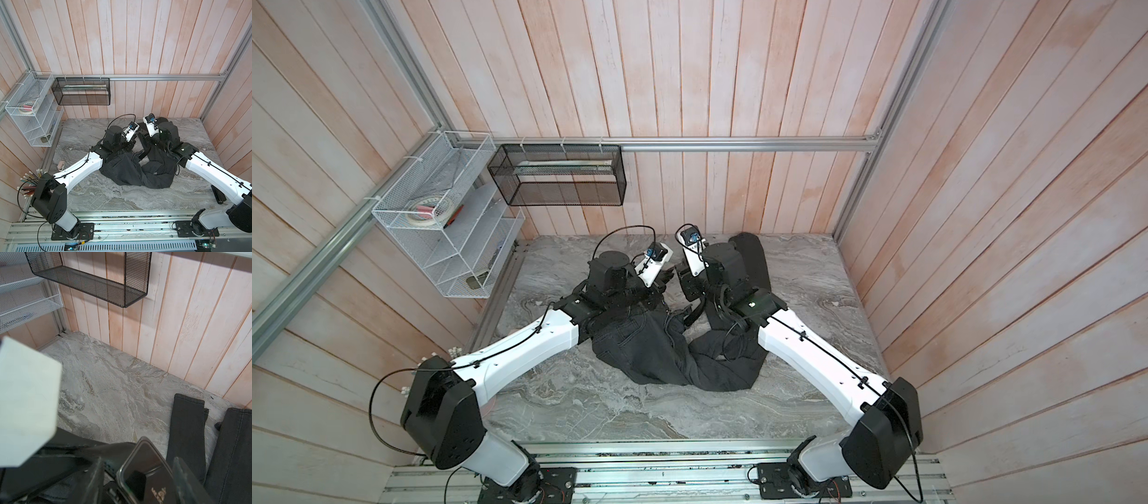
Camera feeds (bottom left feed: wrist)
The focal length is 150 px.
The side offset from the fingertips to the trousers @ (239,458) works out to two hundred forty-five millimetres right.
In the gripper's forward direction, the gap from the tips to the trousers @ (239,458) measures one hundred eighty-nine millimetres.
